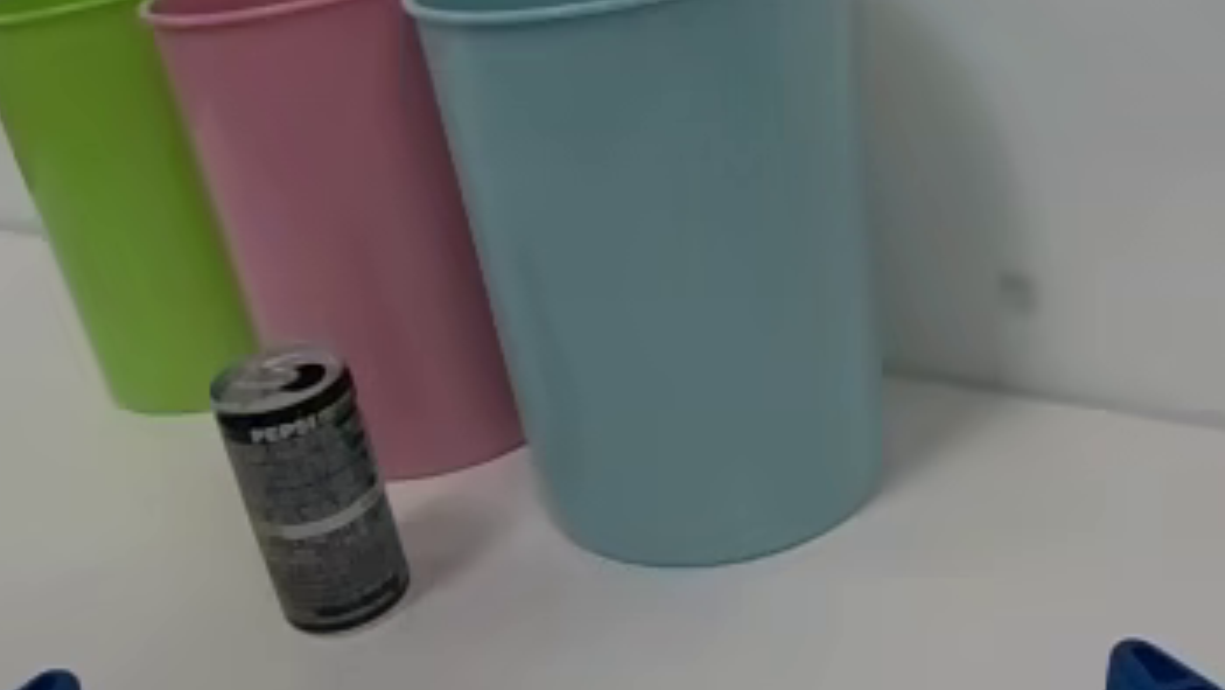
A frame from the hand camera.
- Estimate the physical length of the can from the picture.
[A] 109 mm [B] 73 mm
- [A]
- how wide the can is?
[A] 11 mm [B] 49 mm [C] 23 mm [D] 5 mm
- [B]
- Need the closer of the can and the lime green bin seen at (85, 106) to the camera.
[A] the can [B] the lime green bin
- [A]
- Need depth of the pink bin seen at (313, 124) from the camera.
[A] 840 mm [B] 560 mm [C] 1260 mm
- [B]
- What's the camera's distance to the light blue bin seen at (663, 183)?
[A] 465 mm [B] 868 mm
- [A]
